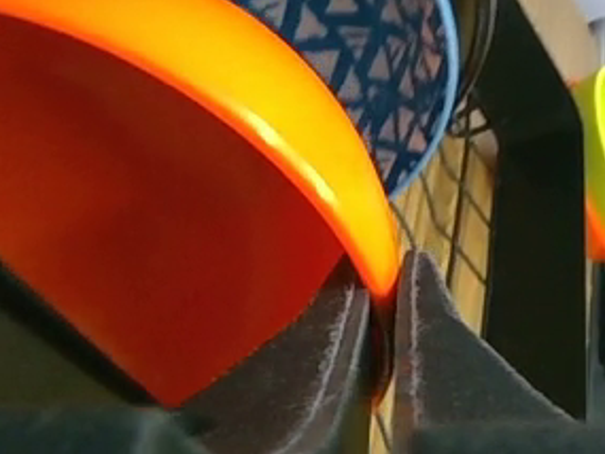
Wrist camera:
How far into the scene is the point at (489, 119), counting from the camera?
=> 43.6 centimeters
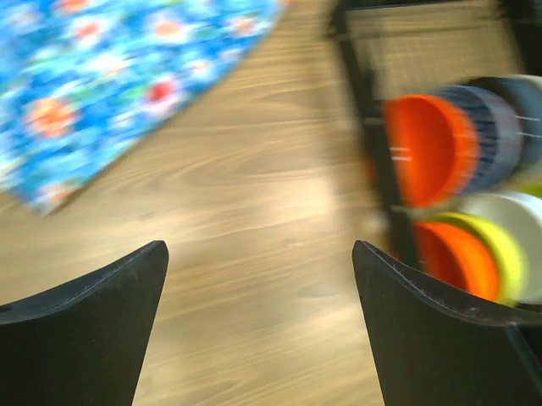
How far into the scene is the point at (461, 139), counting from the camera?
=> 29.4 centimeters
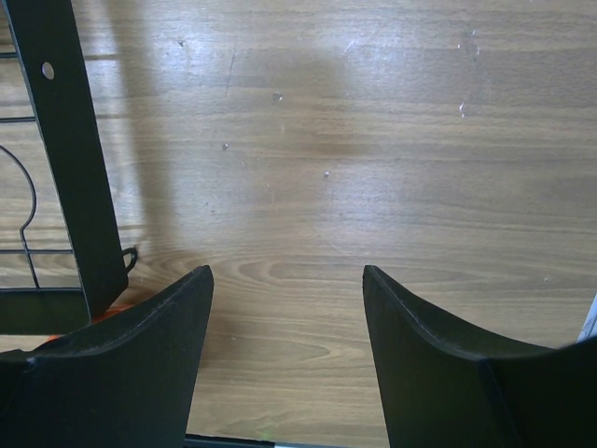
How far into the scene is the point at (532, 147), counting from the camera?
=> 23.5 centimeters
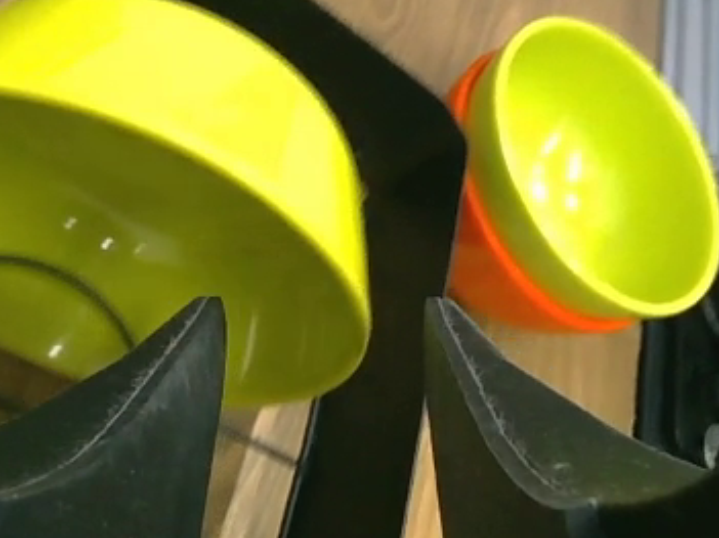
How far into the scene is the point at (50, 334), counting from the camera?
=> 20.2 centimeters
